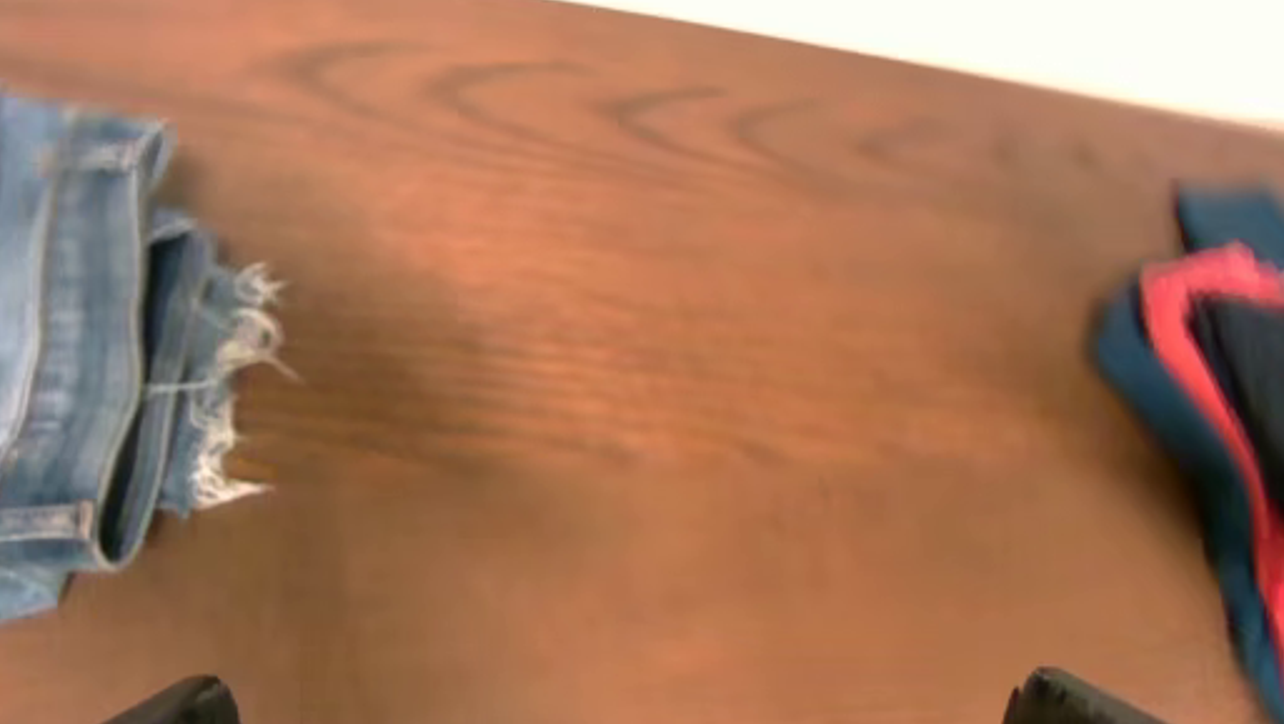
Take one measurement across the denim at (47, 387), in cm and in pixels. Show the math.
Real size ≈ 20.6 cm
Opposite edges: (47, 103), (47, 607)
Apparent size = 607 - 103 = 504 px
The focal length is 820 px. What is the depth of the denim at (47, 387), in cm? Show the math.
Depth = focal length * real size / apparent size = 820 * 20.6 / 504 = 33.5 cm
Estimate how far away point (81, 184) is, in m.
0.320
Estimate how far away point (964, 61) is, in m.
0.675
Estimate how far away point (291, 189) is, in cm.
43.7
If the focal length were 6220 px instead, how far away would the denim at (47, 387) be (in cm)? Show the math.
Depth = focal length * real size / apparent size = 6220 * 20.6 / 504 = 254.2 cm
